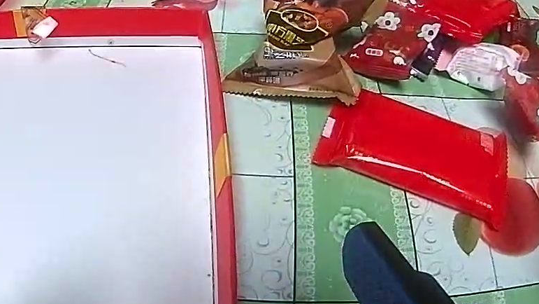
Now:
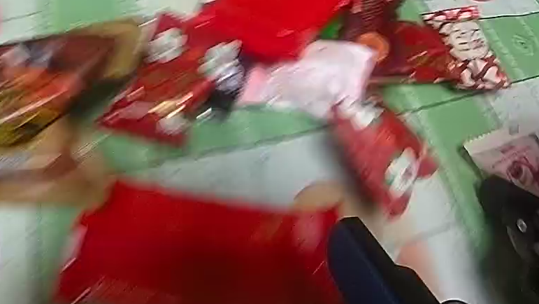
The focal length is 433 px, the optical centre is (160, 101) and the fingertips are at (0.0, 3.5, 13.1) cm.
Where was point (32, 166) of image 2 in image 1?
[309, 63]
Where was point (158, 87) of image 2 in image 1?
[387, 42]
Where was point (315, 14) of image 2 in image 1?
[486, 22]
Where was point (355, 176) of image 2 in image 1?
[512, 123]
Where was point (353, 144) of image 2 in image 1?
[516, 94]
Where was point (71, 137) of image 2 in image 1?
[334, 54]
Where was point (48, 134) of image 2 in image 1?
[320, 47]
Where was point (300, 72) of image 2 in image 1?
[476, 53]
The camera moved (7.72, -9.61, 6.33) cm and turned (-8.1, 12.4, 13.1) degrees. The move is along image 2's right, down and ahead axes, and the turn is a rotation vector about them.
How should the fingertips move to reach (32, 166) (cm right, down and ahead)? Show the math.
Match in image 1: (309, 63)
Lens distortion: small
With the camera's turn undone = (309, 63) rotated by (8.1, -12.4, -13.1) degrees = (194, -18)
Shift in y = -18 - 166 = -184 px
Pixels from centre = -18 - 101 = -119 px
Depth = (focal length * move down - pixels from centre * move ahead) / shift = (433 * (-9.61) - (-119) * 6.33) / (-184) = (-4161.13 - (-753.27)) / (-184) = -3407.86 / (-184) = 18.5 cm
Right of the camera ≈ -5.7 cm
Down from the camera ≈ 2.9 cm
Offset = (right, down, depth) - fingertips = (-5.7, 2.9, 18.5) - (0.0, 3.5, 13.1) = (-5.7, -0.6, 5.4) cm
Would closing now pinch that exact spot? no
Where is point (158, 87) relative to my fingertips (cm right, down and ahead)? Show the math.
Match in image 1: (387, 42)
Lens distortion: too large to triangulate
Depth ≈ 20.7 cm
Right of the camera = (x - centre x) * depth / focal length = (158 - 160) * 20.7 / 433 = -0.1 cm
Down from the camera = (y - centre y) * depth / focal length = (87 - 101) * 20.7 / 433 = -0.7 cm
Offset = (right, down, depth) - fingertips = (-0.1, -0.7, 20.7) - (0.0, 3.5, 13.1) = (-0.1, -4.2, 7.6) cm
Would closing now pinch that exact spot? no
